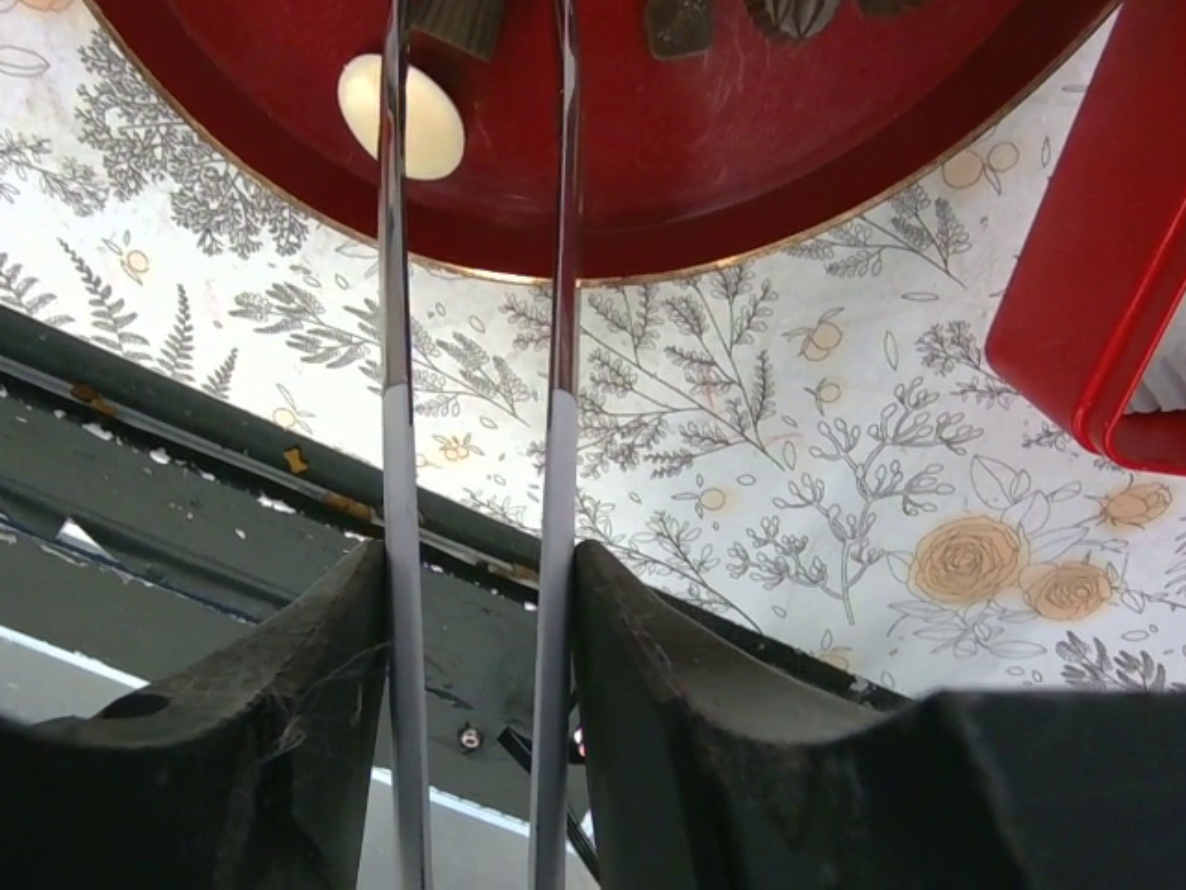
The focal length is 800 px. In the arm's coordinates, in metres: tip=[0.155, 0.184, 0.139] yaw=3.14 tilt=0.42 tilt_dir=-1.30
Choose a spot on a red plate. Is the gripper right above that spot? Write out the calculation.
Red plate: at (757, 134)
Spot straight below the gripper: (531, 323)
Error right in the picture ≈ 0.065 m
Error up in the picture ≈ 0.060 m
Picture right, in the arm's axes = (cos(yaw), sin(yaw)) = (cos(3.14), sin(3.14)) = (-1.000, 0.002)
Picture up, in the arm's axes = (-sin(yaw), cos(yaw)) = (-0.002, -1.000)
Move = error right × picture right + error up × picture up = 0.065 × (-1.000, 0.002) + 0.060 × (-0.002, -1.000) = (-0.065, -0.060) m
New position = tip + move = (0.155, 0.184) + (-0.065, -0.060) = (0.090, 0.124) m
Distance to move = √((-0.065)² + (-0.060)²) = 0.088 m
Lined up (within 0.02 m)? 0.088 ≥ 0.02, so no
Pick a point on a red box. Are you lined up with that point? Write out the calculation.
Red box: at (1166, 134)
Spot straight below the gripper: (531, 323)
Error right in the picture ≈ 0.154 m
Error up in the picture ≈ 0.064 m
Picture right, in the arm's axes = (cos(yaw), sin(yaw)) = (cos(3.14), sin(3.14)) = (-1.000, 0.002)
Picture up, in the arm's axes = (-sin(yaw), cos(yaw)) = (-0.002, -1.000)
Move = error right × picture right + error up × picture up = 0.154 × (-1.000, 0.002) + 0.064 × (-0.002, -1.000) = (-0.154, -0.064) m
New position = tip + move = (0.155, 0.184) + (-0.154, -0.064) = (0.001, 0.120) m
Distance to move = √((-0.154)² + (-0.064)²) = 0.167 m
Lined up (within 0.02 m)? 0.167 ≥ 0.02, so no
